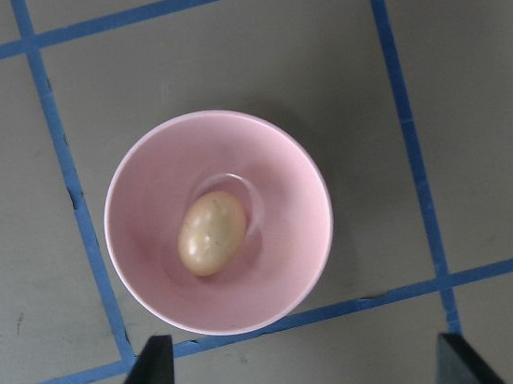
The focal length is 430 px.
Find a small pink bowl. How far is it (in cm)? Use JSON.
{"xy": [284, 272], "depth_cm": 28.4}
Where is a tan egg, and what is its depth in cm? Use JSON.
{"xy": [212, 234], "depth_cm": 27.7}
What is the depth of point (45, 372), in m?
0.319
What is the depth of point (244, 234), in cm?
29.0
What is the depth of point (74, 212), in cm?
30.8
